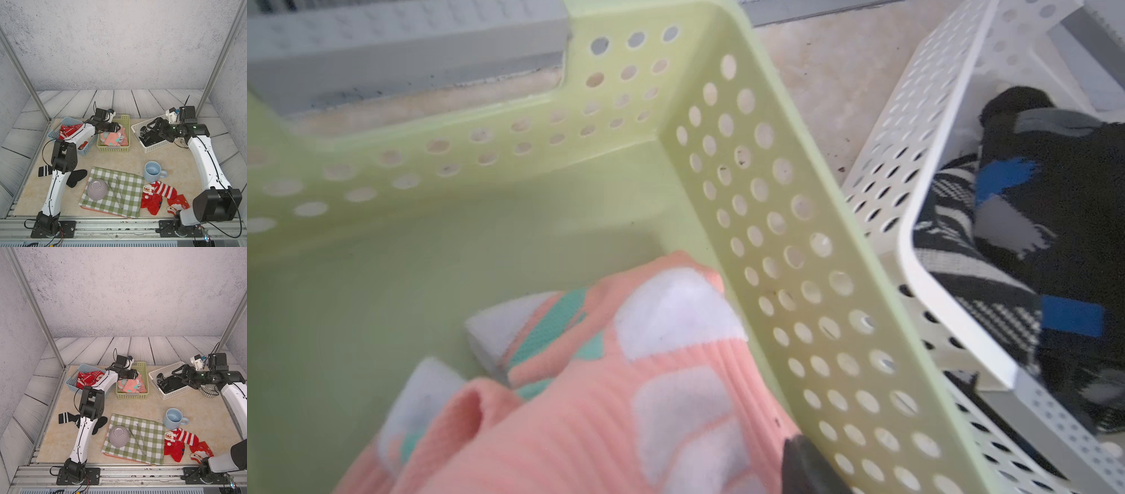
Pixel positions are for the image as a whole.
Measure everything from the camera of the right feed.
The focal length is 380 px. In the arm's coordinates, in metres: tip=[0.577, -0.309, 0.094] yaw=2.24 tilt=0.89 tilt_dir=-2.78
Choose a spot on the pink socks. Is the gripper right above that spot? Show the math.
Pink socks: at (584, 430)
Spot straight below the gripper: (671, 447)
Gap right in the picture: about -0.023 m
Gap up in the picture: about 0.004 m
Picture right, in the arm's axes = (cos(yaw), sin(yaw)) = (cos(2.24), sin(2.24)) = (-0.620, 0.784)
Picture up, in the arm's axes = (-sin(yaw), cos(yaw)) = (-0.784, -0.620)
Move = gap right * picture right + gap up * picture up = -0.023 * (-0.620, 0.784) + 0.004 * (-0.784, -0.620) = (0.011, -0.021) m
Goal = tip + move = (0.577, -0.309) + (0.011, -0.021) = (0.588, -0.330) m
Distance to move = sqrt(0.011^2 + (-0.021)^2) = 0.024 m
Lined up (within 0.02 m)? 0.024 >= 0.02, so no
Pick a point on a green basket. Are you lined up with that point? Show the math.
Green basket: at (760, 168)
Spot straight below the gripper: (671, 447)
Gap right in the picture: about 0.042 m
Gap up in the picture: about 0.089 m
Picture right, in the arm's axes = (cos(yaw), sin(yaw)) = (cos(2.24), sin(2.24)) = (-0.620, 0.784)
Picture up, in the arm's axes = (-sin(yaw), cos(yaw)) = (-0.784, -0.620)
Move = gap right * picture right + gap up * picture up = 0.042 * (-0.620, 0.784) + 0.089 * (-0.784, -0.620) = (-0.096, -0.022) m
Goal = tip + move = (0.577, -0.309) + (-0.096, -0.022) = (0.481, -0.331) m
Distance to move = sqrt((-0.096)^2 + (-0.022)^2) = 0.098 m
Lined up (within 0.02 m)? 0.098 >= 0.02, so no
